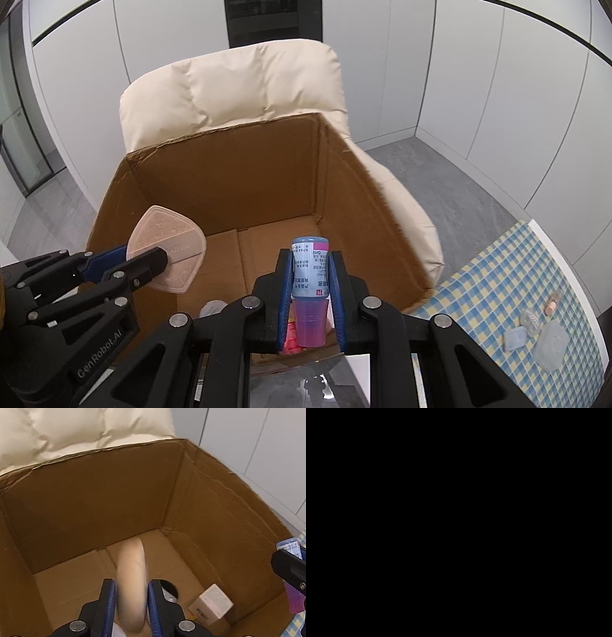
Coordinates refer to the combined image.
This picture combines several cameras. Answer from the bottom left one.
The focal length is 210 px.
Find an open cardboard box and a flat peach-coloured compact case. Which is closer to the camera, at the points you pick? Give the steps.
Open cardboard box: pixel (79, 493), depth ≈ 28.3 cm
Flat peach-coloured compact case: pixel (131, 586), depth ≈ 10.9 cm
Depths: 10.9 < 28.3
Answer: flat peach-coloured compact case
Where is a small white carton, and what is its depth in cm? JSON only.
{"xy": [212, 603], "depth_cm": 30.3}
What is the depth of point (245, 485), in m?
0.237
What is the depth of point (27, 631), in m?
0.171
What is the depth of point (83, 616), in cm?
8.7
